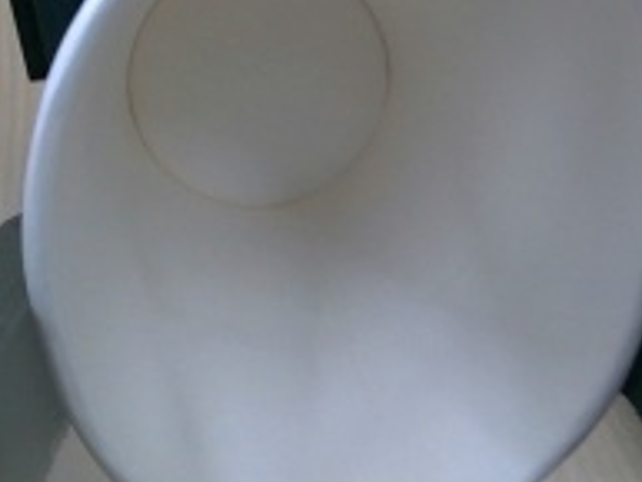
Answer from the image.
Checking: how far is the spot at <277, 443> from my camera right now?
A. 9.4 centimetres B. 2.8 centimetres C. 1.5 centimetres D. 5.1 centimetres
A
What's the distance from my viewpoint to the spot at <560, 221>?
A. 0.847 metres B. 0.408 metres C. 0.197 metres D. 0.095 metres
D
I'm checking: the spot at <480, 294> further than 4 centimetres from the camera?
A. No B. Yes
B
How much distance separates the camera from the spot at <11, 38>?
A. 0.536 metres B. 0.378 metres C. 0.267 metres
C
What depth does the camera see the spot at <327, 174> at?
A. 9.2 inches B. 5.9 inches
B
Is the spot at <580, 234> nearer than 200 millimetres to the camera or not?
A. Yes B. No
A
